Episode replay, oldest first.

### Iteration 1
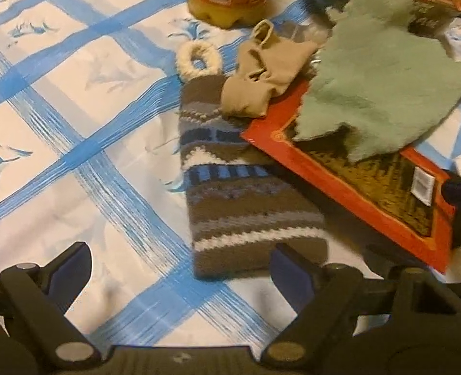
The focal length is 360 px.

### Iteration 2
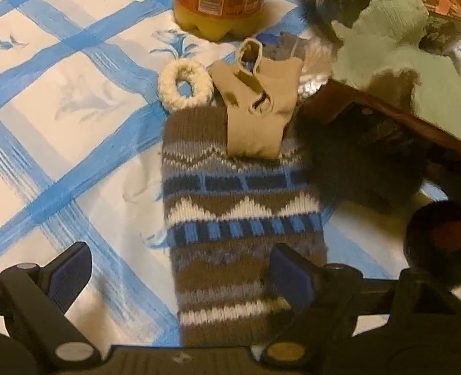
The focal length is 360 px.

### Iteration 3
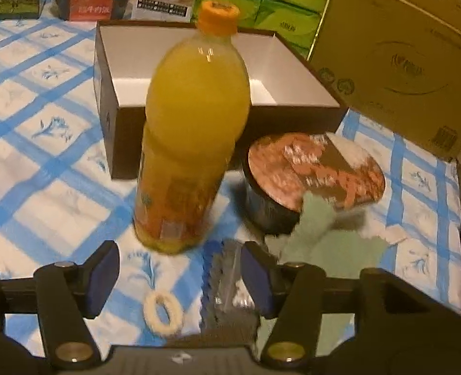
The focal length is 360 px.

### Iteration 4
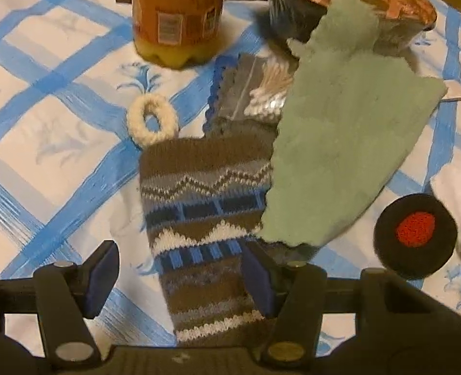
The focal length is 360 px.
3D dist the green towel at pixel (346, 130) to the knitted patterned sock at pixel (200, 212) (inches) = 5
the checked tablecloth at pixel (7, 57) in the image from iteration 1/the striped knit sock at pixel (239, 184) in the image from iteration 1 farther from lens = checked tablecloth
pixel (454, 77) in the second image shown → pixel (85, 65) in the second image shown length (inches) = 13
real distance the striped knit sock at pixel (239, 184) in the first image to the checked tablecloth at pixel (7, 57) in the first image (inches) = 10
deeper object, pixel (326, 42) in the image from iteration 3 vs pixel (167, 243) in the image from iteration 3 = pixel (326, 42) in the image from iteration 3
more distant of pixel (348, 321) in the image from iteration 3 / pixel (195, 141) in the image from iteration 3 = pixel (348, 321) in the image from iteration 3
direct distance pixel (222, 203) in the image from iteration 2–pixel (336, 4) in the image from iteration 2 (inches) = 9
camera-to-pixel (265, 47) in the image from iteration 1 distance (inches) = 10
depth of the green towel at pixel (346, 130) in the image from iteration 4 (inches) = 11
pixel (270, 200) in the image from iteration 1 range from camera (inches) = 9
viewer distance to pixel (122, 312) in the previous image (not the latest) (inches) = 13
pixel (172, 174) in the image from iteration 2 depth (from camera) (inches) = 8
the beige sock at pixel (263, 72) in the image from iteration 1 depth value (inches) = 10
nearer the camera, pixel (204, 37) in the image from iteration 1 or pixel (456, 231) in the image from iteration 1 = pixel (456, 231) in the image from iteration 1
